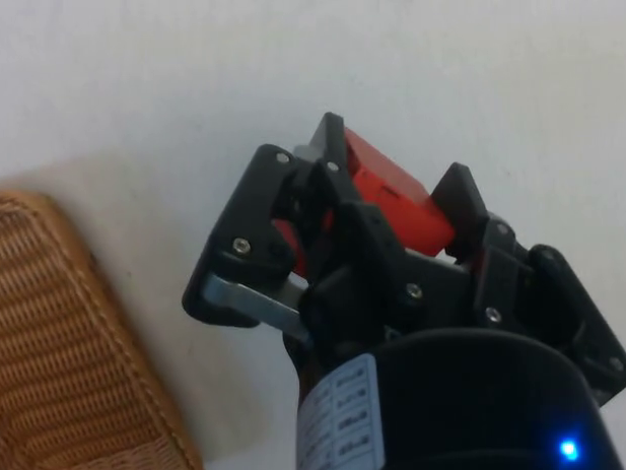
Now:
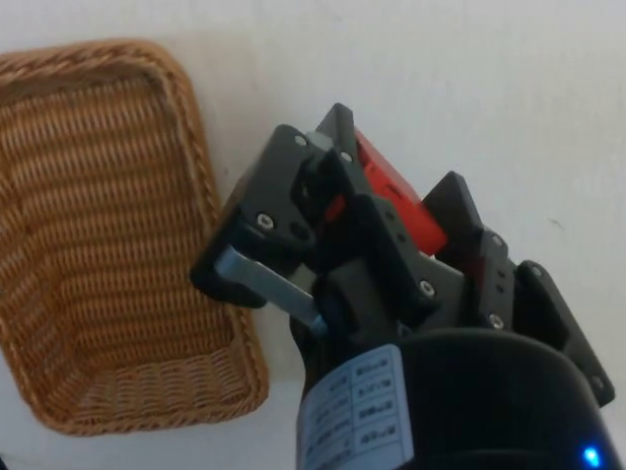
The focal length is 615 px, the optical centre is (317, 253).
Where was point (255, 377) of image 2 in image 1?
[187, 464]
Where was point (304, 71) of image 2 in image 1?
[179, 176]
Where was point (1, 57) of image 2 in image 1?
out of view
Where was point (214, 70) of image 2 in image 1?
[95, 189]
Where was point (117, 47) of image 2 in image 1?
out of view
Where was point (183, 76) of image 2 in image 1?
[51, 210]
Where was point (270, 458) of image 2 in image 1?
out of view
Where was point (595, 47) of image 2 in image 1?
[444, 111]
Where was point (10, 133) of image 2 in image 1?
out of view
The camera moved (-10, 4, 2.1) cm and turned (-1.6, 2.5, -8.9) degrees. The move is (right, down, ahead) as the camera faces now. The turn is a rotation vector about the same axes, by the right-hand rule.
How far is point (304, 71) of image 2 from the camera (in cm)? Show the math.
Match in image 1: (179, 176)
Lens distortion: small
With the camera's turn undone = (179, 176) rotated by (1.6, -2.5, 8.9) degrees = (165, 135)
Parallax in x = 165 − 304 = -139 px
Pixels from centre = 165 − 317 = -152 px
Depth = (focal length × move right − pixels from centre × move ahead) / parallax = (615 × (-10) − (-152) × 2.1) / (-139) = (-6150 − (-319.2)) / (-139) = -5830.8 / (-139) = 41.9 cm
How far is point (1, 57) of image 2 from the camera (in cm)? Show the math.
Match in image 1: out of view, so can't triangulate
Estimated depth ≈ 36.6 cm
